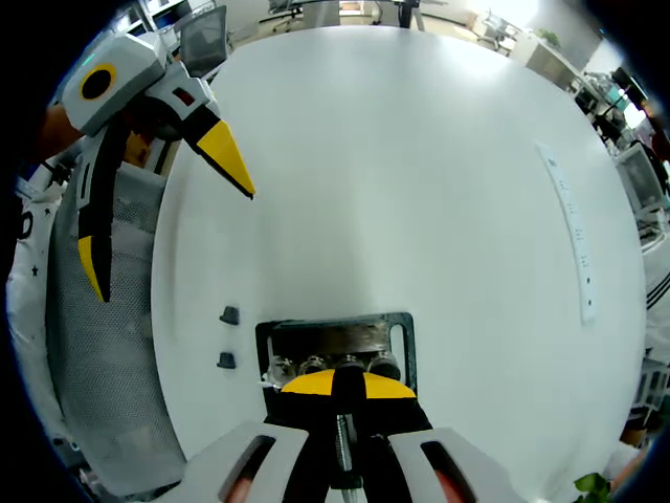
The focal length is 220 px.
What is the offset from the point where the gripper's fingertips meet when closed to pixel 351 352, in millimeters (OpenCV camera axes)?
(0, -6, 12)

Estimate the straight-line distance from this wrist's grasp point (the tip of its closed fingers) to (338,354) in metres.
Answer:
0.015

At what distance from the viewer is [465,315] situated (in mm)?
183

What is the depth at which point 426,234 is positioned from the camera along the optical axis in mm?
198

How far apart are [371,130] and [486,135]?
0.549ft

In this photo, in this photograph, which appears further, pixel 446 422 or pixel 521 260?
pixel 521 260

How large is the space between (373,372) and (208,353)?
167mm

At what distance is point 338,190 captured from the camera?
20.8cm

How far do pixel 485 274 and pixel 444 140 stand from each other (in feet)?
0.537

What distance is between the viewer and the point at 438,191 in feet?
0.676

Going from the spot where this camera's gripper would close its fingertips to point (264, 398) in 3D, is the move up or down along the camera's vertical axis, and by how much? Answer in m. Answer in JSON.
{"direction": "down", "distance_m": 0.062}

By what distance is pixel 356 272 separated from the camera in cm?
19.3

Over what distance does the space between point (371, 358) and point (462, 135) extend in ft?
0.915

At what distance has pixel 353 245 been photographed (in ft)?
0.648

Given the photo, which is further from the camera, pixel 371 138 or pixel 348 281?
pixel 371 138

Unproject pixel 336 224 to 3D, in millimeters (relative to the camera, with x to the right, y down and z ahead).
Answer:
(-8, -39, 201)

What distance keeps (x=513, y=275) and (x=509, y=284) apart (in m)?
0.013

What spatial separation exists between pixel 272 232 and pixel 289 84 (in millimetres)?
250

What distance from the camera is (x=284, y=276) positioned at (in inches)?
7.63

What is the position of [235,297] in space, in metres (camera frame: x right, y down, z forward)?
(-0.105, 0.029, 0.191)

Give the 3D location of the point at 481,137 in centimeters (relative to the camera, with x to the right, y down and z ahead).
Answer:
(18.3, -17.4, 22.2)

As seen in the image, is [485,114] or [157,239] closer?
[157,239]

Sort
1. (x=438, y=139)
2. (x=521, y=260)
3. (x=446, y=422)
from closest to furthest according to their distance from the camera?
1. (x=446, y=422)
2. (x=521, y=260)
3. (x=438, y=139)

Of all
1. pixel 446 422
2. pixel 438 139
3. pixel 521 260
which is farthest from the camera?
pixel 438 139

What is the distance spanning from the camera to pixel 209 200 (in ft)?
0.693

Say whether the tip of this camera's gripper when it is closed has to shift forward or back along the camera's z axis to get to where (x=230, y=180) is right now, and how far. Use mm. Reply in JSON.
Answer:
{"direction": "back", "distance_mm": 22}

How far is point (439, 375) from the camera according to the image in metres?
0.174
